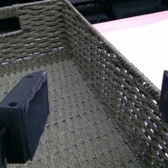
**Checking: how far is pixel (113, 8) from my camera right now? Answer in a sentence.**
From the viewpoint of this photo, pixel (113, 8) is 1165 millimetres away.

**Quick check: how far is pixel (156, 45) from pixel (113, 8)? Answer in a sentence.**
A straight line from pixel (156, 45) to pixel (113, 8) would be 786 millimetres long.

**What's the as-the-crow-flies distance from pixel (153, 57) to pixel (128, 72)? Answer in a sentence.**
Between pixel (153, 57) and pixel (128, 72), the distance is 237 millimetres.

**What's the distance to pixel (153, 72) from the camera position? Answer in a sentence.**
From where the picture was taken, pixel (153, 72) is about 392 millimetres away.

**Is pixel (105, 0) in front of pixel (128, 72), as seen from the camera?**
no

